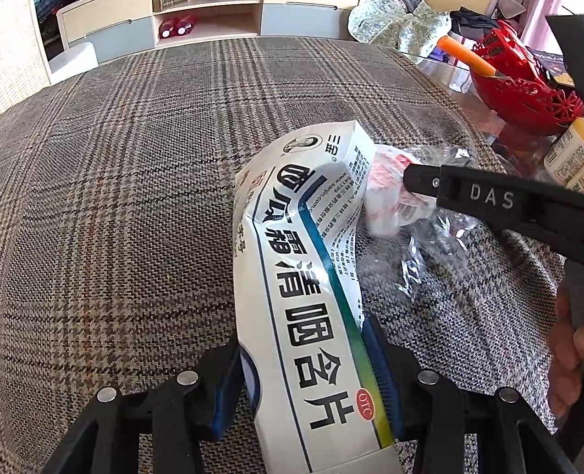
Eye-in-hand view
Q1. From the brown plaid tablecloth @ x=93, y=215, how far is the white cardboard medicine box @ x=309, y=297? In mm, please. Roughly is fine.
A1. 161

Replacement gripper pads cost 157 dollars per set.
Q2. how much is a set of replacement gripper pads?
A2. A set of replacement gripper pads costs 157 dollars.

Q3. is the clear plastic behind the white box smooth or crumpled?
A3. crumpled

Q4. In terms of depth, which comes first from the camera: pixel x=394, y=242 or pixel x=398, y=327?
A4. pixel x=398, y=327

Q5. Guess how far pixel x=111, y=145 is from the lens. In mm, please. Roughly is fine.
A5. 191

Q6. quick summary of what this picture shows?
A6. A robot gripper is at a white box with Chinese lettering on a plaid cloth, with a plastic wrapper and a red basket nearby.

Q7. how much further back is the brown plaid tablecloth @ x=93, y=215 compared to the white cardboard medicine box @ x=309, y=297
In mm, please. Roughly is fine.
A7. 73

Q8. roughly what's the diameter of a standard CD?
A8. A standard CD is about 12 cm across.

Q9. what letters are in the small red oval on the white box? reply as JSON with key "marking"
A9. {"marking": "OTC"}

